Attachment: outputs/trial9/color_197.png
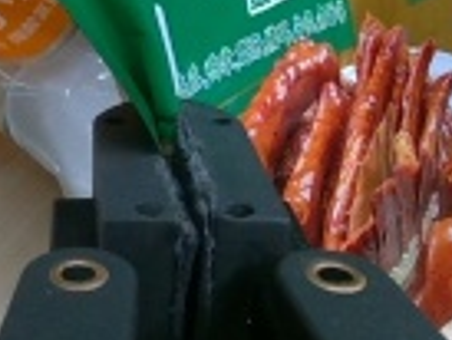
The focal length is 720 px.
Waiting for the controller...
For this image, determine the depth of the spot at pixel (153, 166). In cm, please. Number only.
9.2
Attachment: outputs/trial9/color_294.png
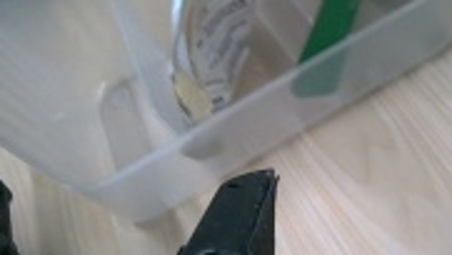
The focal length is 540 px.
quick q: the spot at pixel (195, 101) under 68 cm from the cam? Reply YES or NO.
YES
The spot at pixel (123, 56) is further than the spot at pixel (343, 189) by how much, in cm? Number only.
11.5
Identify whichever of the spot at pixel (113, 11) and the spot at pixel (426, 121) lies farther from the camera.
spot at pixel (113, 11)
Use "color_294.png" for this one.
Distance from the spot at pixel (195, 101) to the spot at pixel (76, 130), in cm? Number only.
10.5
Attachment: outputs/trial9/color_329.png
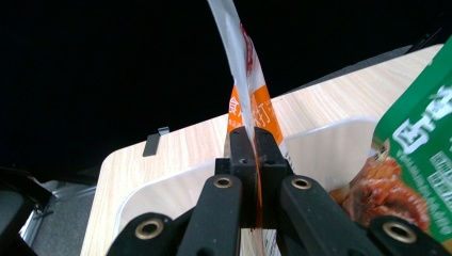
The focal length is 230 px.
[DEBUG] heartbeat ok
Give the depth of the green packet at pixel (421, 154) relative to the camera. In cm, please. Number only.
14.5
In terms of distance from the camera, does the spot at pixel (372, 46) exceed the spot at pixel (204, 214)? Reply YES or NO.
YES
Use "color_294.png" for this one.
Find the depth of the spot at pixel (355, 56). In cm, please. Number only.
26.3
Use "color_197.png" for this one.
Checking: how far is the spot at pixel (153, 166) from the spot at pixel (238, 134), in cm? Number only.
1.4
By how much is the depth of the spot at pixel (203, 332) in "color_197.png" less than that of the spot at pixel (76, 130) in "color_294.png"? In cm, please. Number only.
26.3
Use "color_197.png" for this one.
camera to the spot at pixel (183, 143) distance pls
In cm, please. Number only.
9.6
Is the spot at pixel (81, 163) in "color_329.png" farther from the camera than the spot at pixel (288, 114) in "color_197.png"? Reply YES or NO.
YES
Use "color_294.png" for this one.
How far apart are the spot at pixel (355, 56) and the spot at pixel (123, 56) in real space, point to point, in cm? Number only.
17.5
